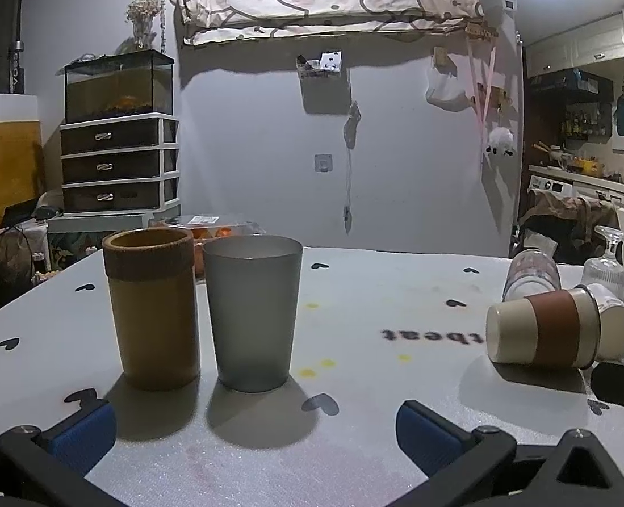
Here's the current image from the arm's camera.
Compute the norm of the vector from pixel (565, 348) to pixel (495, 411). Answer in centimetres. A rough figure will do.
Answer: 10cm
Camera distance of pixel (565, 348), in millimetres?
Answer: 334mm
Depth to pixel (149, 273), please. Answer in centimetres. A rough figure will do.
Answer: 29cm
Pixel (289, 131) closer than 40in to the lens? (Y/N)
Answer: N
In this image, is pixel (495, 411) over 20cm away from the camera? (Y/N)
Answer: Y
